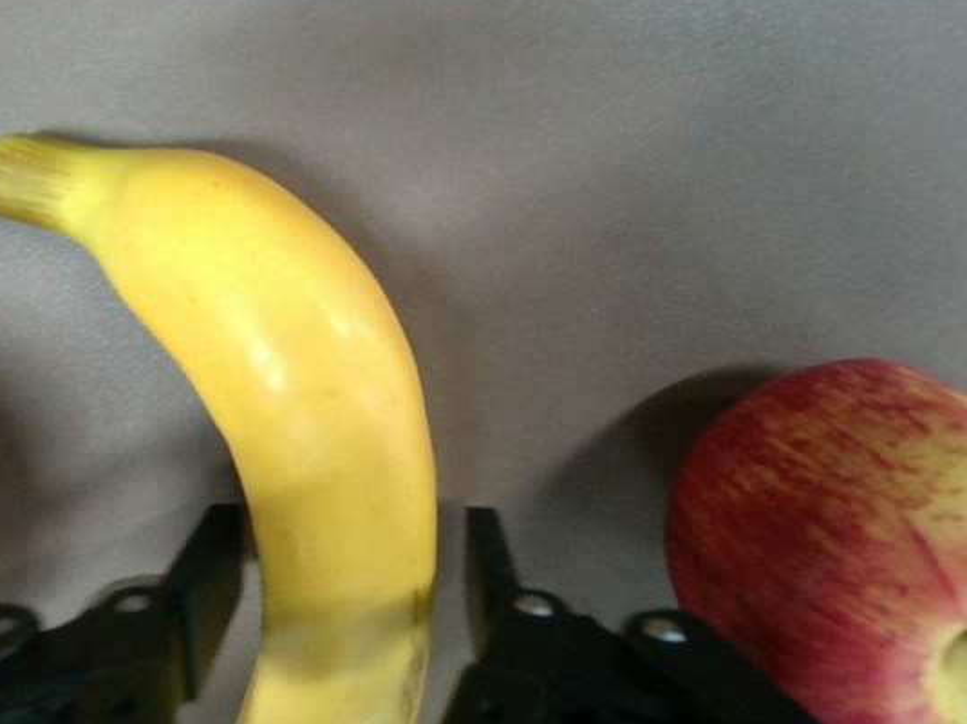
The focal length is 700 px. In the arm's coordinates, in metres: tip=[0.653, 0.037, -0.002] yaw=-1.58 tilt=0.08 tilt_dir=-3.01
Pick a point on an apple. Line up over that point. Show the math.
Apple: pixel (823, 528)
Where the gripper would land: (350, 566)
Offset right in the picture ≈ 0.077 m
Offset up in the picture ≈ 0.036 m
Picture right, in the arm's axes = (cos(yaw), sin(yaw)) = (cos(-1.58), sin(-1.58)) = (-0.009, -1.000)
Picture up, in the arm's axes = (-sin(yaw), cos(yaw)) = (1.000, -0.009)
Move = offset right × picture right + offset up × picture up = 0.077 × (-0.009, -1.000) + 0.036 × (1.000, -0.009) = (0.035, -0.077) m
New position = tip + move = (0.653, 0.037) + (0.035, -0.077) = (0.688, -0.040) m
Distance to move = √(0.035² + (-0.077)²) = 0.085 m
Already lined up (within 0.02 m)? 0.085 ≥ 0.02, so no
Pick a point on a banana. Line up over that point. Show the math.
Banana: pixel (300, 387)
Where the gripper would land: (350, 566)
Offset right in the picture ≈ -0.006 m
Offset up in the picture ≈ 0.055 m
Picture right, in the arm's axes = (cos(yaw), sin(yaw)) = (cos(-1.58), sin(-1.58)) = (-0.009, -1.000)
Picture up, in the arm's axes = (-sin(yaw), cos(yaw)) = (1.000, -0.009)
Move = offset right × picture right + offset up × picture up = -0.006 × (-0.009, -1.000) + 0.055 × (1.000, -0.009) = (0.055, 0.006) m
New position = tip + move = (0.653, 0.037) + (0.055, 0.006) = (0.708, 0.043) m
Distance to move = √(0.055² + 0.006²) = 0.055 m
Already lined up (within 0.02 m)? 0.055 ≥ 0.02, so no
